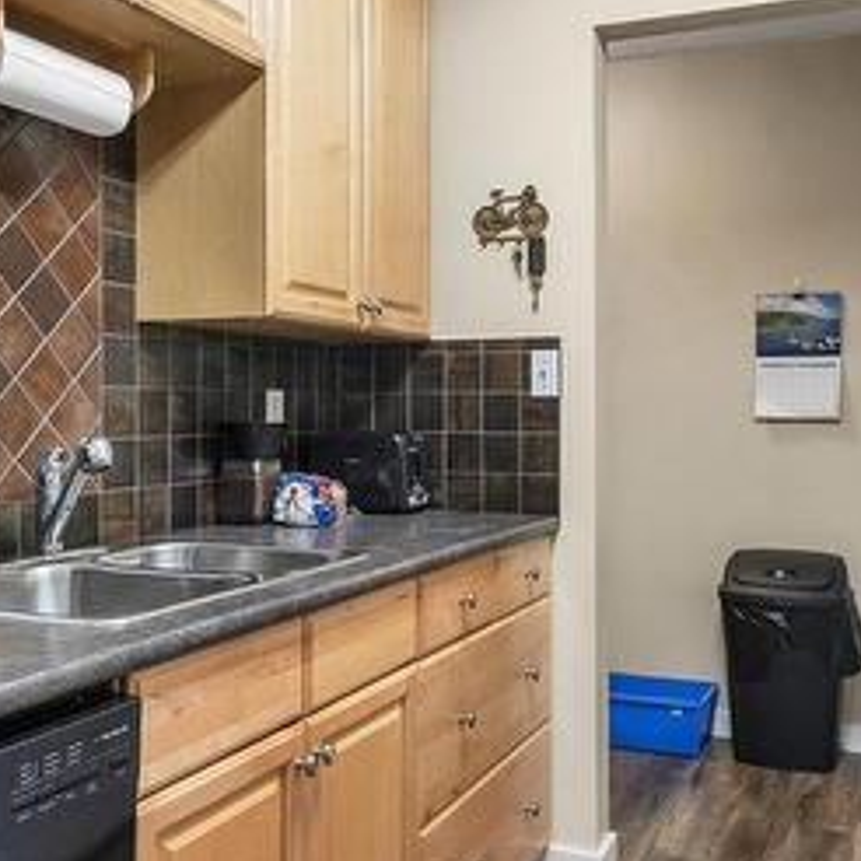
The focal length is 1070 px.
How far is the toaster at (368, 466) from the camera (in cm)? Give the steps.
Opposite edges: (304, 463), (428, 463)
True size ≈ 29.3 cm
Size in pixels = 428 - 304 = 124 px
Distance from the camera = focal length × true size / size in pixels = 1070 × 29.3 / 124 = 252.8 cm
